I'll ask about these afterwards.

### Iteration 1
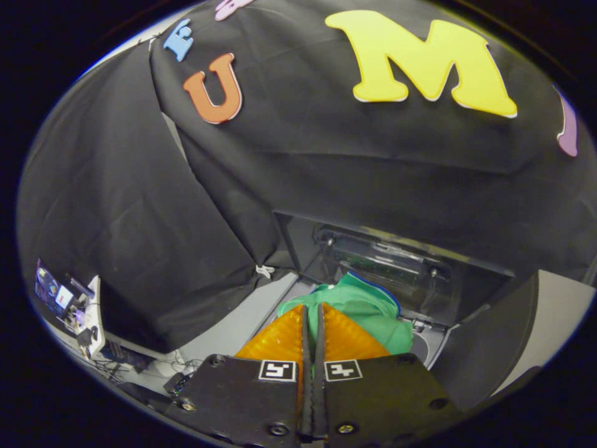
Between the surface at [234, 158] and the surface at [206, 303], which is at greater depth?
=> the surface at [206, 303]
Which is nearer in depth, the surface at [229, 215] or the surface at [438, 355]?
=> the surface at [438, 355]
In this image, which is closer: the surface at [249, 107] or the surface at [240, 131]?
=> the surface at [249, 107]

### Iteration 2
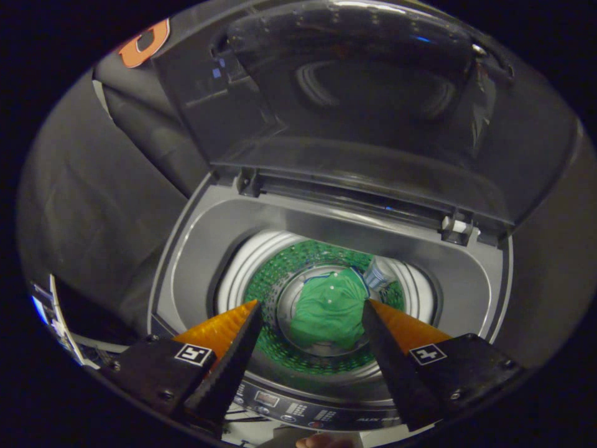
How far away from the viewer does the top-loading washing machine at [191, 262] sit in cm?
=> 20.3cm
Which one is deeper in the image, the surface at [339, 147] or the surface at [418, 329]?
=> the surface at [339, 147]
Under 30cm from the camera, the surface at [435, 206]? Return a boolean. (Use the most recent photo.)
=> true
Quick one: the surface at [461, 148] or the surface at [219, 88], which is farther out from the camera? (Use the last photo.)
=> the surface at [219, 88]
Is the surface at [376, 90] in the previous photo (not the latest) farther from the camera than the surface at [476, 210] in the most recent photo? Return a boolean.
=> true
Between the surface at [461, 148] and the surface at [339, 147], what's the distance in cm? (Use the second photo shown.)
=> 11.0cm
